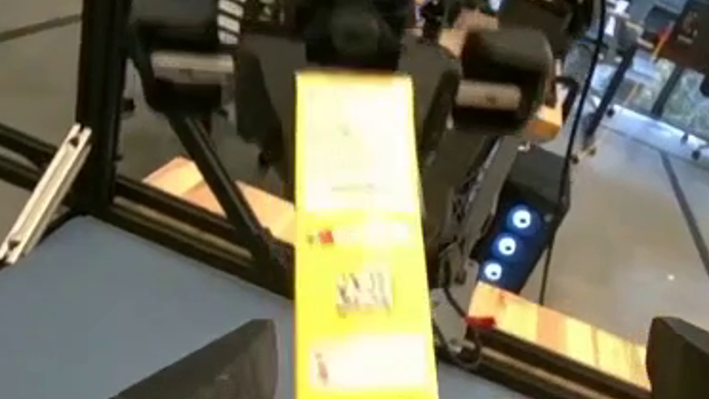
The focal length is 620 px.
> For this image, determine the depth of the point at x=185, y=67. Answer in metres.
0.284
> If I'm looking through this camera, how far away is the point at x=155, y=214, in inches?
29.3
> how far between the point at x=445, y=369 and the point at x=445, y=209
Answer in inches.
7.4
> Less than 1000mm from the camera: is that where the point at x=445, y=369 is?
Yes
